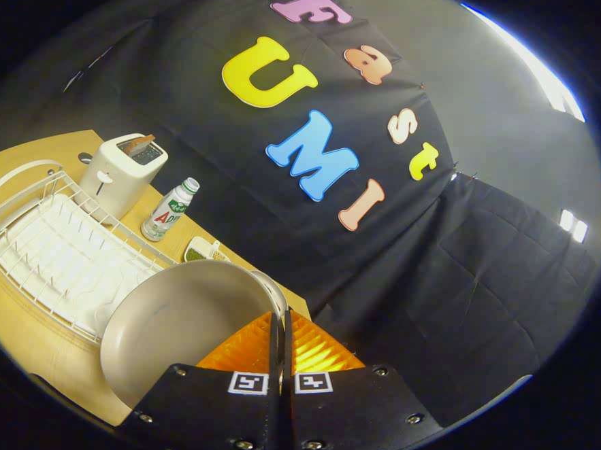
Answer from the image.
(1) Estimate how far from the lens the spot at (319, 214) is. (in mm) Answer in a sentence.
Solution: The spot at (319, 214) lies at roughly 1021 mm from the camera.
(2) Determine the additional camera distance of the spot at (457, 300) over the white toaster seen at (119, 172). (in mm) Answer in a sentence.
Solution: Along the optical axis, the spot at (457, 300) is offset behind the white toaster seen at (119, 172) by 523 mm.
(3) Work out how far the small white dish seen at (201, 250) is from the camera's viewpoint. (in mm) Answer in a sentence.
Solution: From the lens, the small white dish seen at (201, 250) is about 594 mm away.
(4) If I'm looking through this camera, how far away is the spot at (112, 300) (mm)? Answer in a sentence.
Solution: In this image, the depth of the spot at (112, 300) is roughly 241 mm.
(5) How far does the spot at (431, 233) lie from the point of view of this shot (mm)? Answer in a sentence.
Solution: The spot at (431, 233) has a depth from the camera of 1156 mm.
